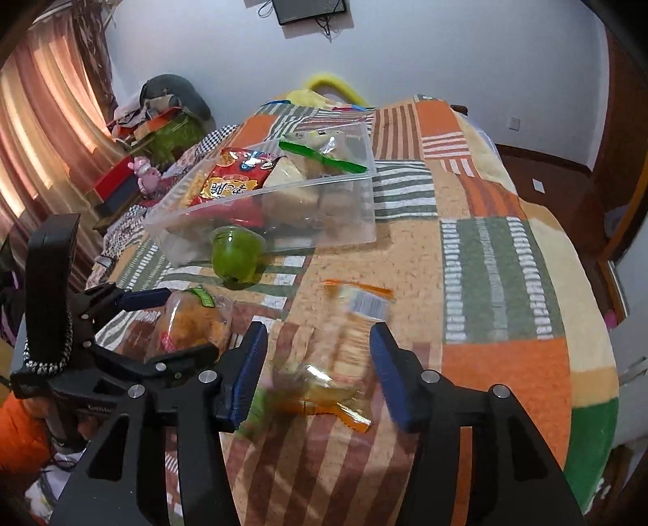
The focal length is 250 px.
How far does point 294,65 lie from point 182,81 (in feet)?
2.642

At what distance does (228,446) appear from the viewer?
12.1 centimetres

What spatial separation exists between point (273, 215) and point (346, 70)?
4.869 feet

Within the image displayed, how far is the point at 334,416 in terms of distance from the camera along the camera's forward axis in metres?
0.126

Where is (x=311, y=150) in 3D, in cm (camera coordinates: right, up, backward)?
(-0.5, 10.8, -21.1)

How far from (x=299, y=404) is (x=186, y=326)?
0.322 ft

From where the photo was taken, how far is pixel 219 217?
0.221 m

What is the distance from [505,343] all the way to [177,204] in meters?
0.373

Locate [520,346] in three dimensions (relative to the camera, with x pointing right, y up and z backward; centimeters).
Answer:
(13.7, -5.2, -12.1)

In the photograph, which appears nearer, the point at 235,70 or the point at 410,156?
the point at 410,156

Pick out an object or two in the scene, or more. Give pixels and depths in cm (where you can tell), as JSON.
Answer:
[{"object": "quilted bed", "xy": [506, 259], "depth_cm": 16.4}, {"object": "stick biscuit pack", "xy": [348, 324]}]

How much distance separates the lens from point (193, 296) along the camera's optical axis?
0.177 meters

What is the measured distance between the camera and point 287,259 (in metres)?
0.242

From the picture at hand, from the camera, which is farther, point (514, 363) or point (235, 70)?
point (235, 70)

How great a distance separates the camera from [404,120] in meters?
0.537

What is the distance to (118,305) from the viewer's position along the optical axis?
0.559ft

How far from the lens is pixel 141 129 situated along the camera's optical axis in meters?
1.145

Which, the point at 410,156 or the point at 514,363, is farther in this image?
the point at 410,156
